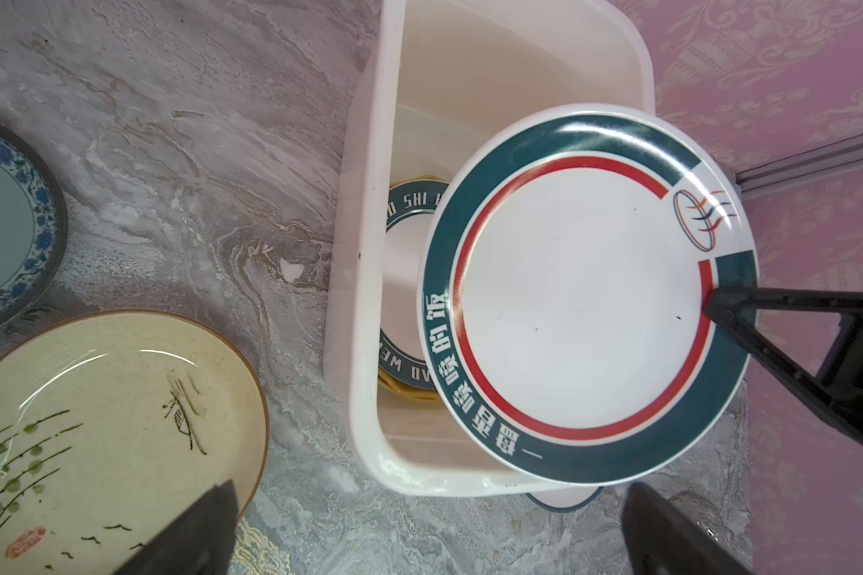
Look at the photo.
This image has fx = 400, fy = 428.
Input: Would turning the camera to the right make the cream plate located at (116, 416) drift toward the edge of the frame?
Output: yes
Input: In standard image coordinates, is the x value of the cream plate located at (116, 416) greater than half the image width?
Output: no
